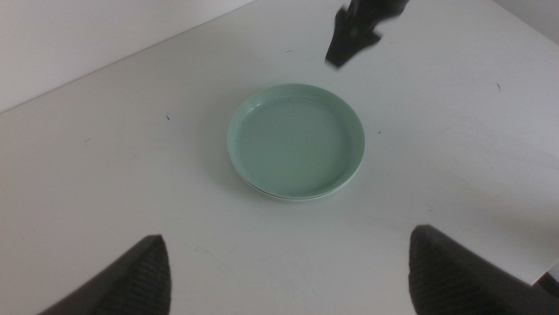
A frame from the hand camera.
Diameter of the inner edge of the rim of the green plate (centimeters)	17.8
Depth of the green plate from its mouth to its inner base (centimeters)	1.4
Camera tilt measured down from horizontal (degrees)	58
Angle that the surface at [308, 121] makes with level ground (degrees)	0
